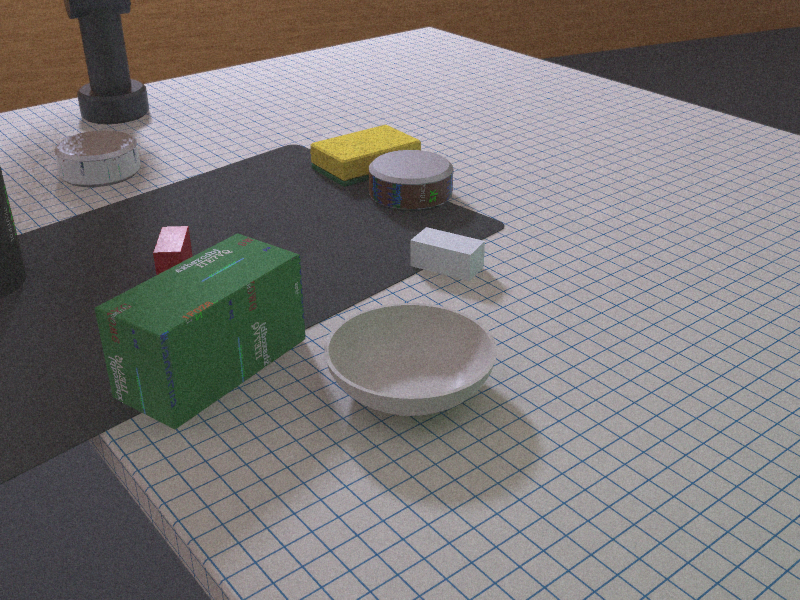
the sponge at (357, 153) observed depth: 36.9 inches
front-most of the box at (202, 328), the spot at (114, 39): the box at (202, 328)
the spot at (137, 277) depth estimate: 30.2 inches
the bowl at (410, 357) depth: 25.8 inches
lens-to-block at (447, 253) distance: 29.8 inches
